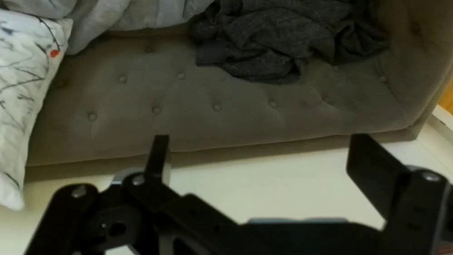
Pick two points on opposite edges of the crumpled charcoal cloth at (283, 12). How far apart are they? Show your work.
Actual size ≈ 51.0 cm
Opposite edges: (203, 12), (370, 12)
Apparent size = 370 − 203 = 167 px
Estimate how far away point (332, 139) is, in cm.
100.4
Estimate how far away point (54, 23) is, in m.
0.79
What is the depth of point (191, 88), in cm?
92.7
